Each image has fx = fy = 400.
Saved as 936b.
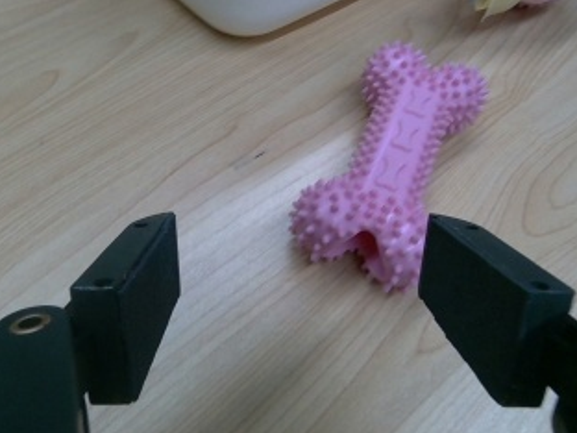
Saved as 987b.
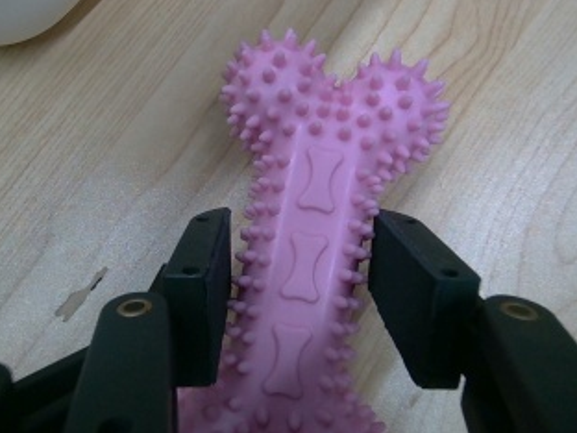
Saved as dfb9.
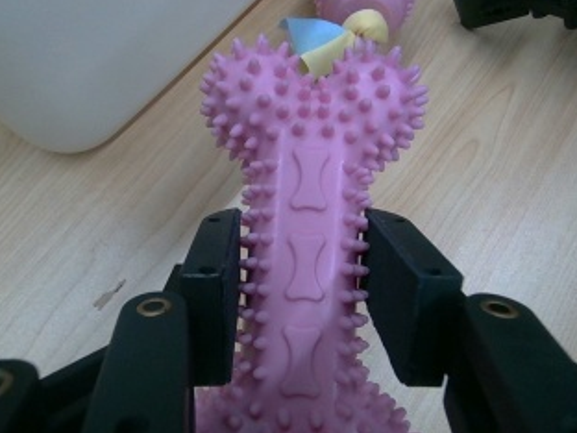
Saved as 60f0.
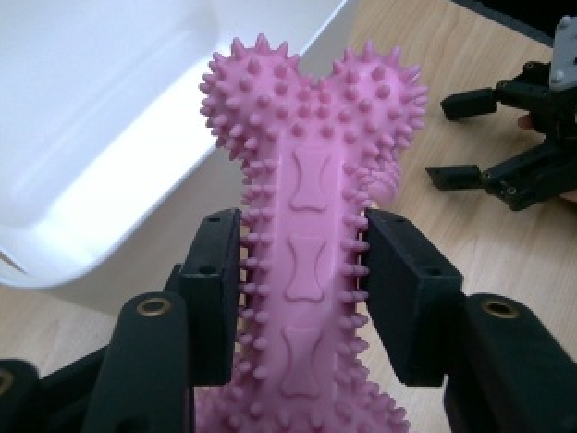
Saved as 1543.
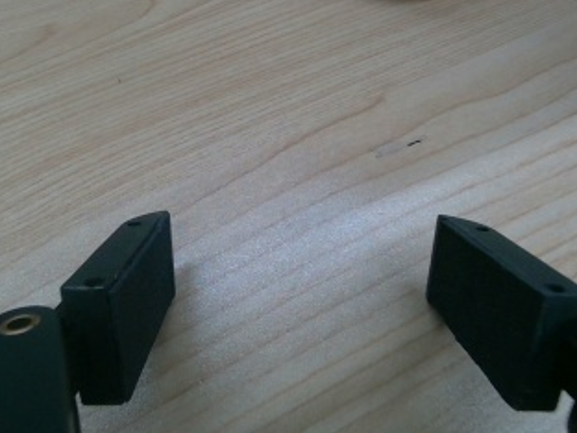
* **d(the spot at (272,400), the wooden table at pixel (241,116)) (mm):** 89
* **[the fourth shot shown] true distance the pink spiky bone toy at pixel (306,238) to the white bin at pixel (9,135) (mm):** 286
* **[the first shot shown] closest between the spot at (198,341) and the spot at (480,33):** spot at (198,341)
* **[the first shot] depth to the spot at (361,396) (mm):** 142
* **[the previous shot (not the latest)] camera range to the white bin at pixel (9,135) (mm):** 278
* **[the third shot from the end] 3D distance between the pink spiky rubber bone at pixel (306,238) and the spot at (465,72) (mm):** 218
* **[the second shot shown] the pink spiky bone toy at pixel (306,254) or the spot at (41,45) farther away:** spot at (41,45)
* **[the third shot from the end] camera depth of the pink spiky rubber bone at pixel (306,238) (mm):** 91
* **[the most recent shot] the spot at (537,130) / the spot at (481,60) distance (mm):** 36
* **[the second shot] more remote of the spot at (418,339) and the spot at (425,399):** spot at (425,399)
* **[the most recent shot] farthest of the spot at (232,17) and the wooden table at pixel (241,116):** spot at (232,17)
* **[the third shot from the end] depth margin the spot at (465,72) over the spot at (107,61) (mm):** 85
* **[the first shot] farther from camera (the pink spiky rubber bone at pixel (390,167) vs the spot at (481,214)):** spot at (481,214)
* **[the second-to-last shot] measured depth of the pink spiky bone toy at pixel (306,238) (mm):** 91
